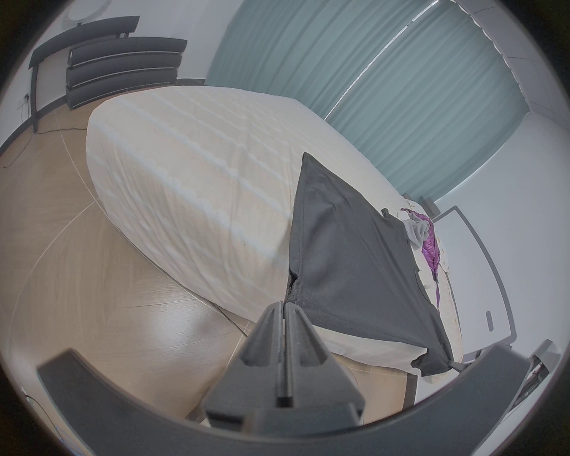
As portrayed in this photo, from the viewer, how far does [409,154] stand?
1.31 meters

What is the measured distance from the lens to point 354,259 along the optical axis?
0.897 feet

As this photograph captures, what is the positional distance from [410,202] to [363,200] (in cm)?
138.5

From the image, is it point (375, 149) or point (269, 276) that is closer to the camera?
point (269, 276)

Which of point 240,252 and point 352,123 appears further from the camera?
point 352,123

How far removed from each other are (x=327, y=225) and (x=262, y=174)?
0.15 m

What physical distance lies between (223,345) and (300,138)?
0.75m

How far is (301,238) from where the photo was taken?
22.0cm

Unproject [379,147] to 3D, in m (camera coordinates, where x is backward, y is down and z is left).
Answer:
(-1.406, -0.875, -1.043)

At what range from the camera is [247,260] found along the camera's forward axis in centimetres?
21.4

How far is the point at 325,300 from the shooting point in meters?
0.20

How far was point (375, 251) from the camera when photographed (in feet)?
1.10

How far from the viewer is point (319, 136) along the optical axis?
0.68 meters

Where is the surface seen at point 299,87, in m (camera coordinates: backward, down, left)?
(-1.273, -1.482, -0.158)

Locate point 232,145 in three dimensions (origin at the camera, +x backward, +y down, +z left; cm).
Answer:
(-27.0, -15.9, 10.0)

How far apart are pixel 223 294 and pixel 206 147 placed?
0.969ft

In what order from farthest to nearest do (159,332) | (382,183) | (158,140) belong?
(382,183) > (159,332) > (158,140)

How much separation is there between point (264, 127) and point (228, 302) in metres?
0.47

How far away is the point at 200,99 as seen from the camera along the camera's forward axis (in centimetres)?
31.2

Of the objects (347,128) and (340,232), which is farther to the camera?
(347,128)

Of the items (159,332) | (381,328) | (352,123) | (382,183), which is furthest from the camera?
(352,123)

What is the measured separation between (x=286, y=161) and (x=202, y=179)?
20.8 cm

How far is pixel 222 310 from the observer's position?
45.1cm
